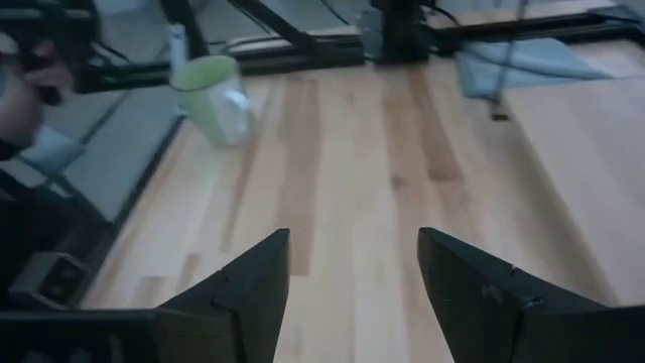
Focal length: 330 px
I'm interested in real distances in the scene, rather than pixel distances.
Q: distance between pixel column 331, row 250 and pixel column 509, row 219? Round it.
0.18 metres
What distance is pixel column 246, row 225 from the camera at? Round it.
0.37 metres
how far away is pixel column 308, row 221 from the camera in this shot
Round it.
0.36 metres
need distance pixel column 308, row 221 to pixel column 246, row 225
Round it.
0.07 metres
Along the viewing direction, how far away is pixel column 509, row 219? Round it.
0.33 metres
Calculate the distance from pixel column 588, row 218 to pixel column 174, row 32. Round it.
0.63 metres
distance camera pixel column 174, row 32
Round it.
0.56 metres
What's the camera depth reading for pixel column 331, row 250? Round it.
0.33 metres
